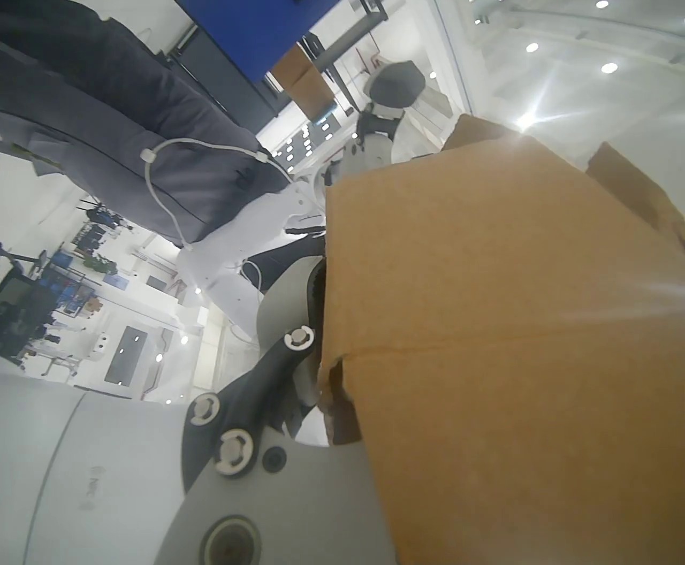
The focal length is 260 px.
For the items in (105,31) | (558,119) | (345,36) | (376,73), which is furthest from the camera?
(558,119)

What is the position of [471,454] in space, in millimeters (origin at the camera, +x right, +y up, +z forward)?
(30, -37, 53)

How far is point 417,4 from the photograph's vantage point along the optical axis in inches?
140.13

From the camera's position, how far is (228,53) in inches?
15.86

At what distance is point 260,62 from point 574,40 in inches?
240.79

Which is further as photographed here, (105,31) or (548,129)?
(548,129)

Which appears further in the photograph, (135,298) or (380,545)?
(135,298)

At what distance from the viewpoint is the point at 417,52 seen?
16.205 ft

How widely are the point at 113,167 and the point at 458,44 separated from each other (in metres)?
5.518

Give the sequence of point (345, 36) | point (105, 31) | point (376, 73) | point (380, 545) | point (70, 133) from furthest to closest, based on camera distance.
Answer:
1. point (345, 36)
2. point (105, 31)
3. point (70, 133)
4. point (376, 73)
5. point (380, 545)

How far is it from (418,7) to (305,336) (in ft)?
18.433

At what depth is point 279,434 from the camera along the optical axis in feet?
0.209

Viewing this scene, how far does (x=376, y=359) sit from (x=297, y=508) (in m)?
0.036

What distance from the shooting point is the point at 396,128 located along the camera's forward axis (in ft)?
0.912

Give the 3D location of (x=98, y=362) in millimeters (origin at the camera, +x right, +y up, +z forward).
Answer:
(-4080, -1398, 4242)

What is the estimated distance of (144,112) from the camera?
59.8cm

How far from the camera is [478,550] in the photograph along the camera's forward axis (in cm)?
4.4

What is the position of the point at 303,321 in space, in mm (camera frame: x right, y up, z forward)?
(-10, -14, 92)

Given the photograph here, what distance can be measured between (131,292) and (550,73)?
28.858 feet

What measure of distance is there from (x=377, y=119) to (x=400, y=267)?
0.250 m

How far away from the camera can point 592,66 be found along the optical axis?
3.350 metres

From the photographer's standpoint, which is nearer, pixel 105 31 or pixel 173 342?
pixel 105 31

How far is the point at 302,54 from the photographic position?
20.42 inches
